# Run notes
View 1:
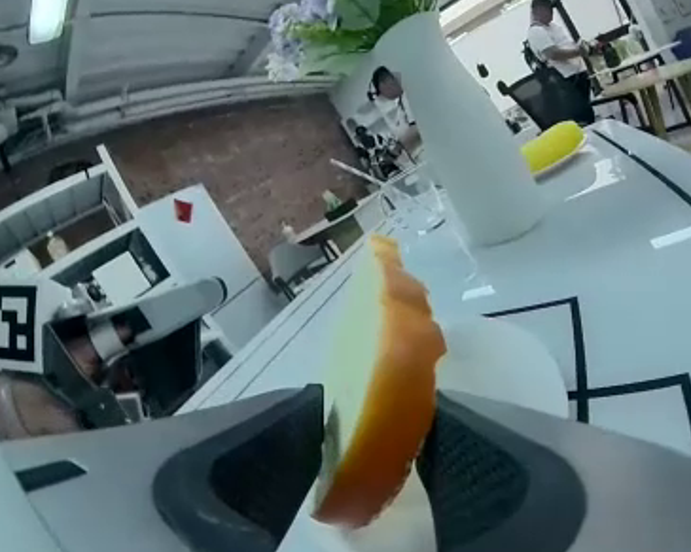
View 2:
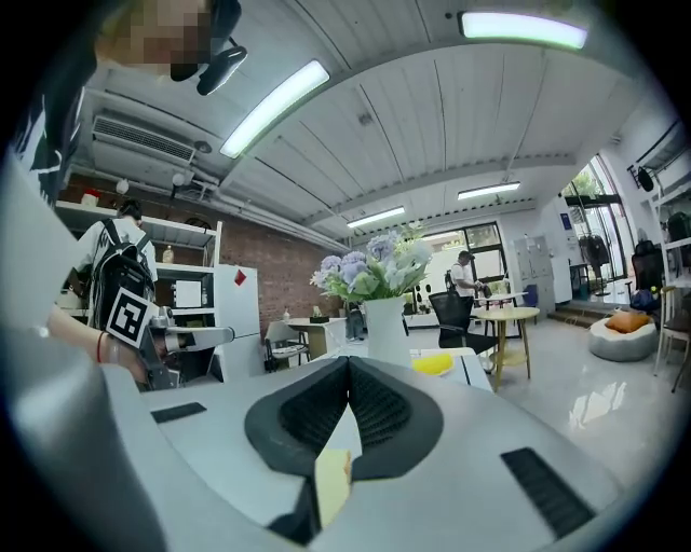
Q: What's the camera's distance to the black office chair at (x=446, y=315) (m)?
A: 1.60
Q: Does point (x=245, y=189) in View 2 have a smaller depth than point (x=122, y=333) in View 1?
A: No.
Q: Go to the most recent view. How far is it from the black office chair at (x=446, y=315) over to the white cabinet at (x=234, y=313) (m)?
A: 2.43
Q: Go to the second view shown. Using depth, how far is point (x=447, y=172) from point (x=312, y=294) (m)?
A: 3.78
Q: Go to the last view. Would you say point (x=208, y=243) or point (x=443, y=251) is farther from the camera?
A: point (x=443, y=251)
